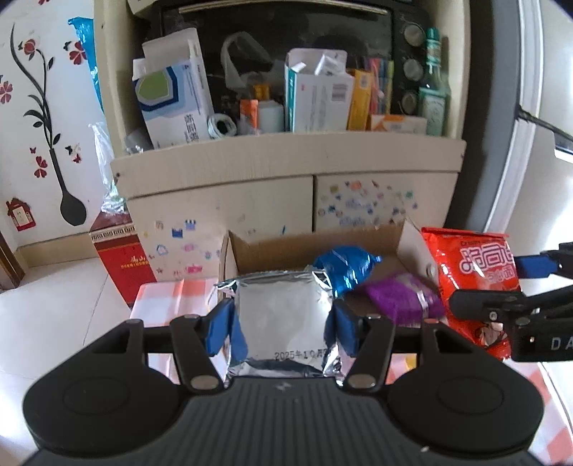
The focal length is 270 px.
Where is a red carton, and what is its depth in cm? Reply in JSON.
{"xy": [122, 258], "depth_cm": 57.1}
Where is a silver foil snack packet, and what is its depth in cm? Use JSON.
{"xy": [283, 319], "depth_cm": 13.4}
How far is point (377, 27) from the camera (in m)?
0.302
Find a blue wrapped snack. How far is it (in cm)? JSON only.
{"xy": [344, 265], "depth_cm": 33.2}
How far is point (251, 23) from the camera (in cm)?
29.2
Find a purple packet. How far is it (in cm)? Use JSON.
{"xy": [398, 298], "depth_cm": 29.5}
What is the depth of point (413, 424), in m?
0.043
